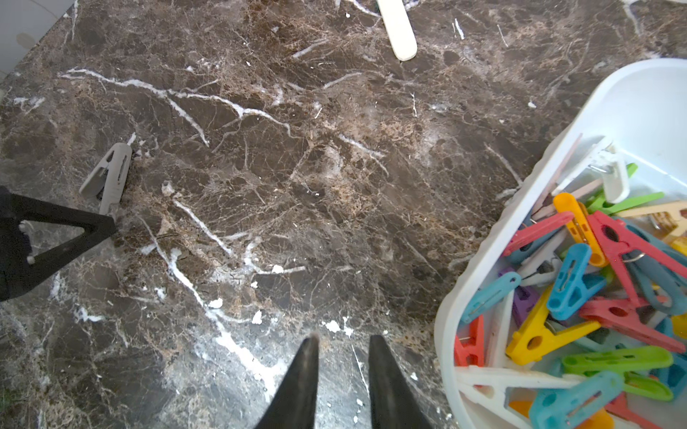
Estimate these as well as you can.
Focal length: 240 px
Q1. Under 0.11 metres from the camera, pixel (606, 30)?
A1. nope

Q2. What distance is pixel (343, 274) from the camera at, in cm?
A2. About 20.0 centimetres from the camera.

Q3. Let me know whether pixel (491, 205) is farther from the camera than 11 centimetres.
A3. yep

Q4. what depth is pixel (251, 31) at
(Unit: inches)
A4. Maybe 10.9 inches.

